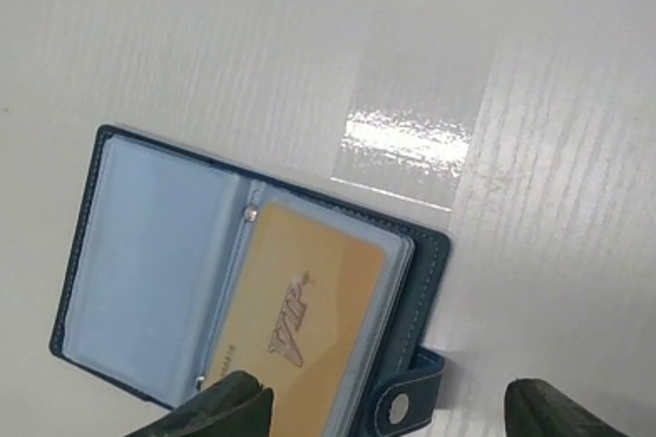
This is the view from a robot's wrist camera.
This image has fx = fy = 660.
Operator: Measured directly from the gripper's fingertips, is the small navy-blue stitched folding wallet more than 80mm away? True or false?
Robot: true
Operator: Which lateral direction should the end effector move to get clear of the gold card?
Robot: right
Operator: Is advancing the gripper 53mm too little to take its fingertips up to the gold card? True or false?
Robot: true
